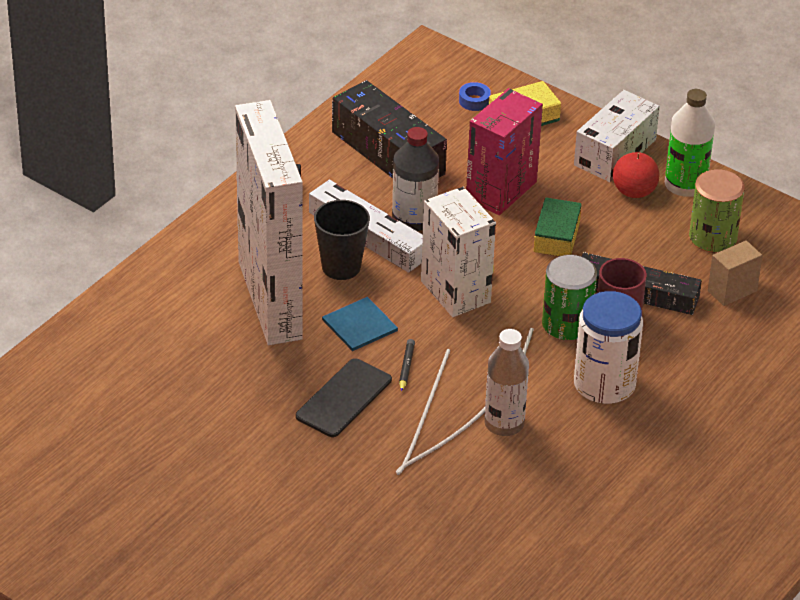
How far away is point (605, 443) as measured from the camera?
12.448 ft

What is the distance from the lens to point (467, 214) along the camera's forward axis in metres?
3.908

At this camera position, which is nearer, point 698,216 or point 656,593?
point 656,593

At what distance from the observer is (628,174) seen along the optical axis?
414.9cm

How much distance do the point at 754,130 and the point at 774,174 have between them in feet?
0.497

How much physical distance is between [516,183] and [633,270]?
0.953ft

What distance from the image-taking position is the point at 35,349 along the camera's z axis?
12.820 feet

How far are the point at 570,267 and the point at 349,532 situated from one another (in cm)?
54.2

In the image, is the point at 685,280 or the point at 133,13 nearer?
the point at 685,280

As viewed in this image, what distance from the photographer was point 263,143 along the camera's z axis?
12.444 ft

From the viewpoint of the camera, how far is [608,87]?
593.9 cm

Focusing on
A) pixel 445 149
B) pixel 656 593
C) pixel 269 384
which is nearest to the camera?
pixel 656 593

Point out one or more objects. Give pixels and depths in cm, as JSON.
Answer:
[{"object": "marker", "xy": [406, 363], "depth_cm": 388.7}, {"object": "phone", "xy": [343, 397], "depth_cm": 383.8}]

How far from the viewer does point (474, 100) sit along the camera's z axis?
433.4 cm

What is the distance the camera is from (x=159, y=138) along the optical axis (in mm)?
5769

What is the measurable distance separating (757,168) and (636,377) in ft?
6.474

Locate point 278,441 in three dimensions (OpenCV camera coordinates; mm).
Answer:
(-171, 199, 3781)

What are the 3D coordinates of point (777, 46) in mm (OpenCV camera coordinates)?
(853, -573, 6065)
